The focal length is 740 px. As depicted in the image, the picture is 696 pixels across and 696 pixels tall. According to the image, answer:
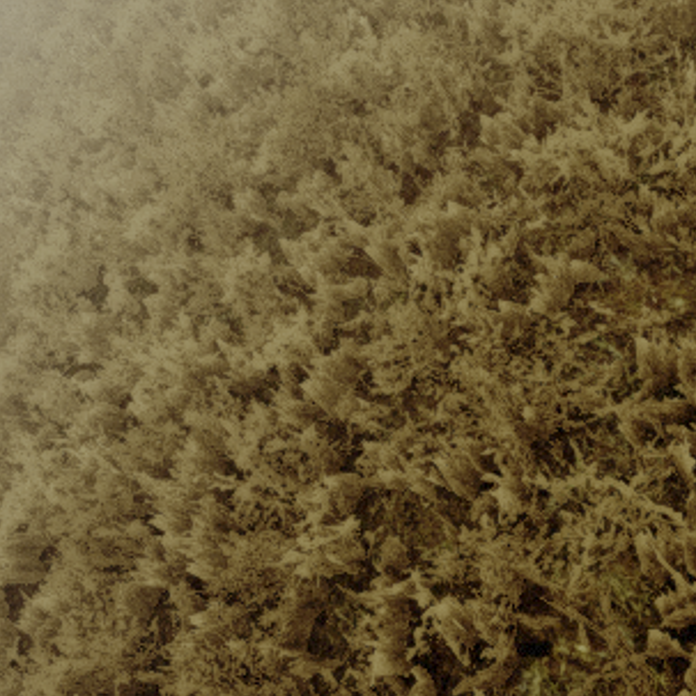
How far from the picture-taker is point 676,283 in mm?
3667

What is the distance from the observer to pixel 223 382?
4.70 meters

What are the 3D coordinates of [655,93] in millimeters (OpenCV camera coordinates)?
(1658, -1410, 4027)

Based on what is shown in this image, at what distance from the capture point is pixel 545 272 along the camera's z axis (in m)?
3.94

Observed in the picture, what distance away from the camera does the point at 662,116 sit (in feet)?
12.8

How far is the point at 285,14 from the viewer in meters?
5.40

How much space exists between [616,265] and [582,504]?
125 cm

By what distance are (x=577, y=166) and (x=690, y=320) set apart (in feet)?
2.83

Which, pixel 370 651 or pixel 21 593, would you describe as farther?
pixel 21 593

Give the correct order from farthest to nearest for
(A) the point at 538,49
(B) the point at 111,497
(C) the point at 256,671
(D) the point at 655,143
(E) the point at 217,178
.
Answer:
1. (E) the point at 217,178
2. (B) the point at 111,497
3. (A) the point at 538,49
4. (D) the point at 655,143
5. (C) the point at 256,671

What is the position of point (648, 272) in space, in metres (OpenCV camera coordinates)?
(1.43, -0.40, 3.75)

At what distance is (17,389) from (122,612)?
7.04 ft

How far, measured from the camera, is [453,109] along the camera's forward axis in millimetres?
4590

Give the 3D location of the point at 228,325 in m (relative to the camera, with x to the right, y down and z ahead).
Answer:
(-0.79, -0.17, 4.73)

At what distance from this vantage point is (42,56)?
880 cm

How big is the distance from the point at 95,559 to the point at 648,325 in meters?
3.21

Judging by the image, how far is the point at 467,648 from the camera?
11.6 feet

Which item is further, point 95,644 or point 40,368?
point 40,368

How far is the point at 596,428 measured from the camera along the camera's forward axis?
3638 mm

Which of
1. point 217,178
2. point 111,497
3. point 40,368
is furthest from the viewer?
point 40,368

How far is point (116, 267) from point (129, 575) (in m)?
2.21

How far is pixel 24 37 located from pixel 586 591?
9.56m
